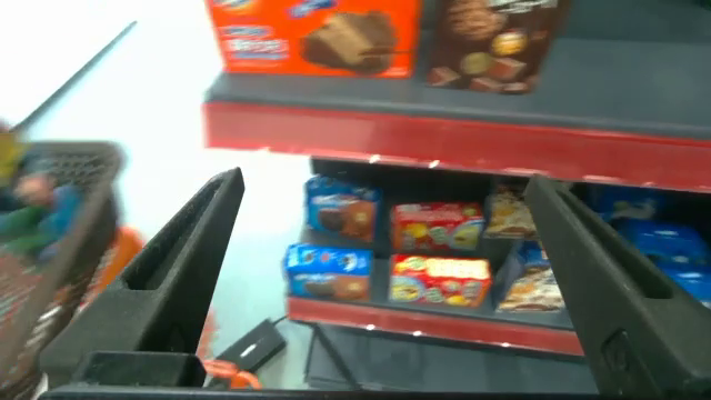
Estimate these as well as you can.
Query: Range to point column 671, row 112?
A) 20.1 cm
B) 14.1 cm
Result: A
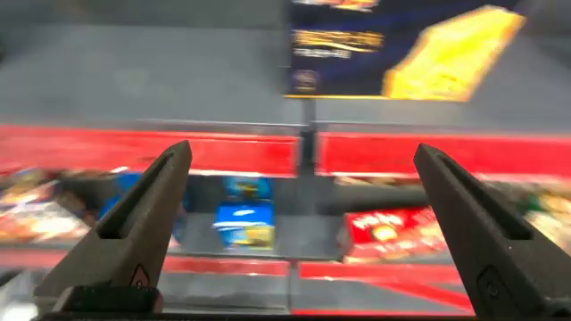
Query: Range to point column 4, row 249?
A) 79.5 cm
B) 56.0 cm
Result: B
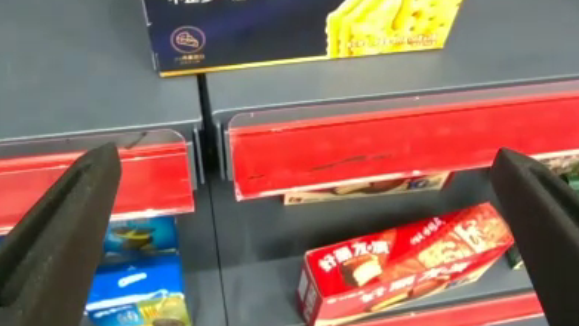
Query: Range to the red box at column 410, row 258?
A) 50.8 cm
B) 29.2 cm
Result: A
